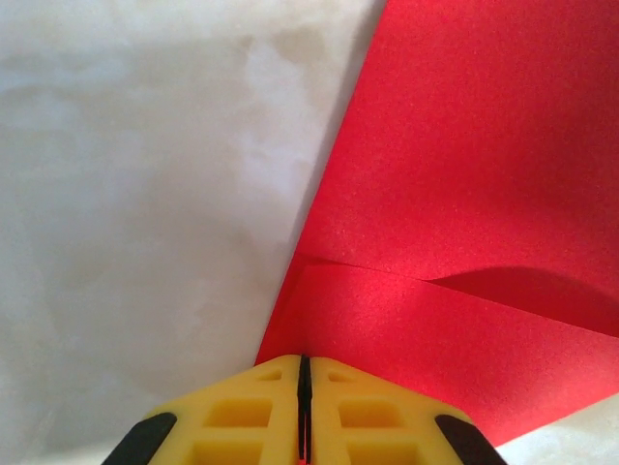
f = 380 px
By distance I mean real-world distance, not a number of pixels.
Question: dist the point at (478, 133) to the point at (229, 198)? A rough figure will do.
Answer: About 58 mm.

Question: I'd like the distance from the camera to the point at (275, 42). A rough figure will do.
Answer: About 75 mm.

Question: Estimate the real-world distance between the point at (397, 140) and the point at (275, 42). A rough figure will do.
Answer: About 33 mm.

